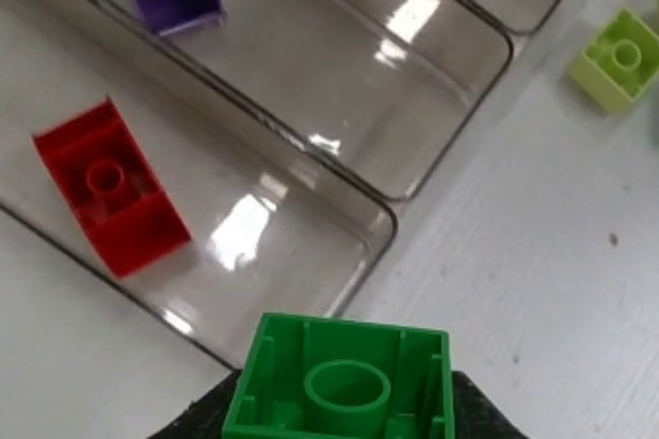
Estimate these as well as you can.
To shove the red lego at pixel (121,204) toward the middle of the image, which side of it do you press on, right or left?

left

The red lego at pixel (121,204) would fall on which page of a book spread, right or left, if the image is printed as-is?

left

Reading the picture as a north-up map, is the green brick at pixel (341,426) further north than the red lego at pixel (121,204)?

no

